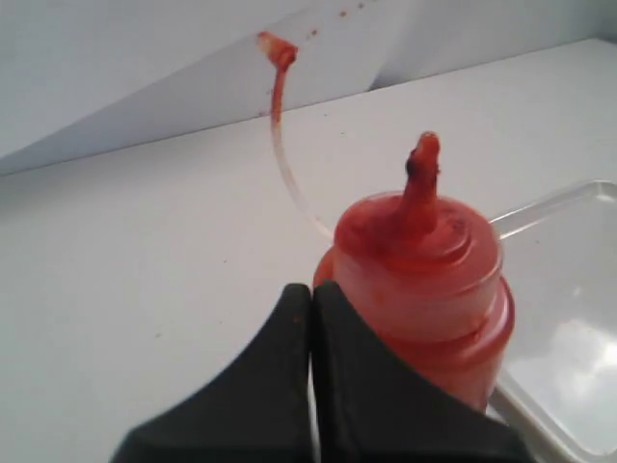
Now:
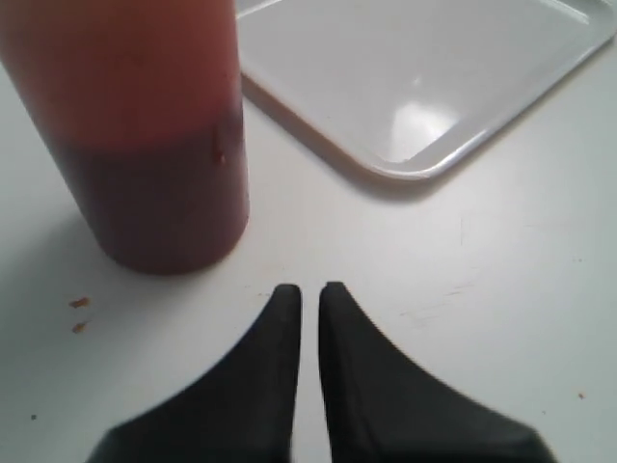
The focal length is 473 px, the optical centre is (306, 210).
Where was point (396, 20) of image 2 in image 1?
[574, 285]
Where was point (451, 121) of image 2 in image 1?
out of view
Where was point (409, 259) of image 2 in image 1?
out of view
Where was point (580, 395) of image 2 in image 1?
out of view
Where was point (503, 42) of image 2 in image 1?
out of view
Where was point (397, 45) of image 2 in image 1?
[577, 314]
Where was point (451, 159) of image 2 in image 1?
out of view
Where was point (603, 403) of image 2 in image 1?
out of view
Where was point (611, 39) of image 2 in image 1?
out of view
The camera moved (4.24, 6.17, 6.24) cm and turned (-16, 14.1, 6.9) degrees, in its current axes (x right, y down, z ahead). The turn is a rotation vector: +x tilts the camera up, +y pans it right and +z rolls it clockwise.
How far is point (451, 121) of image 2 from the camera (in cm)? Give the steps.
Same point in image 1: out of view, so can't triangulate
Depth by eye ~ 27.0 cm
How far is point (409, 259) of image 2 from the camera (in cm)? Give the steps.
Same point in image 1: out of view, so can't triangulate
Depth by eye ~ 21.2 cm
